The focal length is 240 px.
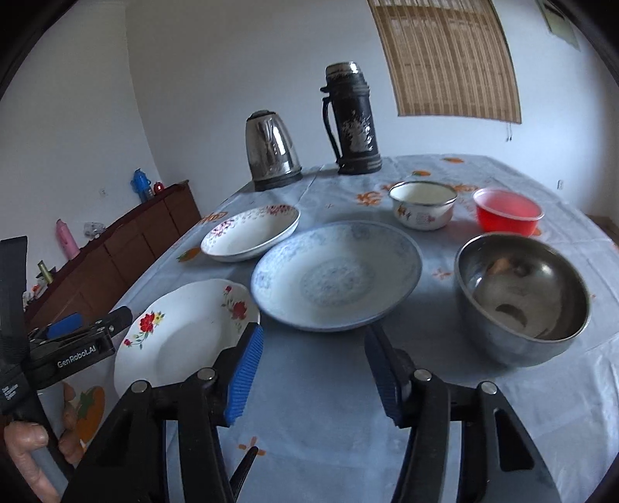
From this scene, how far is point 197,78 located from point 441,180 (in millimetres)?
2355

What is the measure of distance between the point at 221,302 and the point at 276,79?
6.593 feet

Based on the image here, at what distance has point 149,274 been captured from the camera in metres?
0.398

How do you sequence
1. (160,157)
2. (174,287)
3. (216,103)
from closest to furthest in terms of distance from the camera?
(174,287) < (216,103) < (160,157)

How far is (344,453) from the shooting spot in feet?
0.386

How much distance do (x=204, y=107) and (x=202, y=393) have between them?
2465 millimetres

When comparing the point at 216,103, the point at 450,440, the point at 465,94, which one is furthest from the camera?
the point at 216,103

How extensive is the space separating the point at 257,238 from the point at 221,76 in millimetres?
2113

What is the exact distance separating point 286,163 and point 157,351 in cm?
62.1

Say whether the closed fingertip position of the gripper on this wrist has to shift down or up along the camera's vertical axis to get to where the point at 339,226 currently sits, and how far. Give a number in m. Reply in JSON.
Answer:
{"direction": "up", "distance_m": 0.088}

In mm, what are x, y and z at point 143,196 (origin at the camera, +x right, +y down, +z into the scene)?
(-1806, -753, 2007)

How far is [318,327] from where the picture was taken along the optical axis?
0.175m

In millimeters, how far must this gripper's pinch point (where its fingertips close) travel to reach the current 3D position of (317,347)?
76

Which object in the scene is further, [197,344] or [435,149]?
[435,149]

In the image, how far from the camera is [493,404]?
50mm

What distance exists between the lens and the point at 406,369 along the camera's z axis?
74 millimetres

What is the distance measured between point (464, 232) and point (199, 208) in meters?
2.682

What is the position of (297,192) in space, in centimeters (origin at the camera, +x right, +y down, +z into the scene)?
(-3.7, -19.0, 58.6)

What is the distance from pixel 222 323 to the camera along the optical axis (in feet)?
0.778

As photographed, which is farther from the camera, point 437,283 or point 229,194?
point 229,194

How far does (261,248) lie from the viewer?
0.314 metres

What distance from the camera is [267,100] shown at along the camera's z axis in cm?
161.6

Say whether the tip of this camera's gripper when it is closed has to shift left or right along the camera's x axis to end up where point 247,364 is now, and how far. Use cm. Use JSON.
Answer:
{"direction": "left", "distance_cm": 2.7}

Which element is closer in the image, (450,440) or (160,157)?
(450,440)

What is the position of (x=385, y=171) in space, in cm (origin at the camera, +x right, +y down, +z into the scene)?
(20.5, -26.4, 60.4)

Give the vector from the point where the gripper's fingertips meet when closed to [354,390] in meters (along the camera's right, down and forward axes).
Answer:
(0.030, 0.054, 0.027)

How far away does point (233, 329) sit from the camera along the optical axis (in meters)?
0.222
